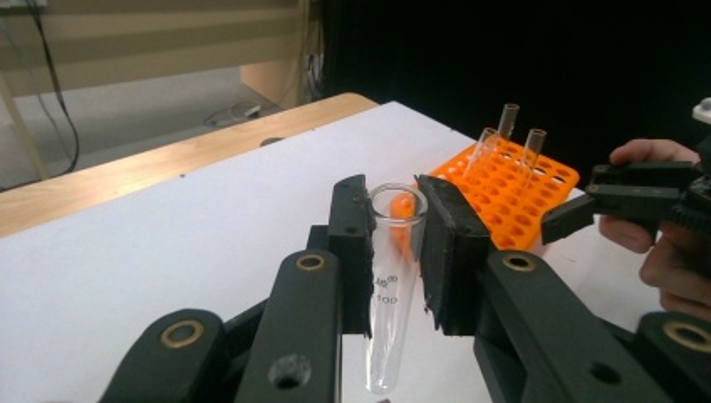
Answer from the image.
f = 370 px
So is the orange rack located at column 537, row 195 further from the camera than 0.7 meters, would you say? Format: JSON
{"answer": false}

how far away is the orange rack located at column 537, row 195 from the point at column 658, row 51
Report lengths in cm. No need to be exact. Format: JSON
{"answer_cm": 70}

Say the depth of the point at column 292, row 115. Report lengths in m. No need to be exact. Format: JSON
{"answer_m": 0.61}

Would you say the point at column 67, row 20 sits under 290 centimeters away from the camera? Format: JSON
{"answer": true}

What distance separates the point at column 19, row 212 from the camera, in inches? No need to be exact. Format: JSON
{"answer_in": 14}

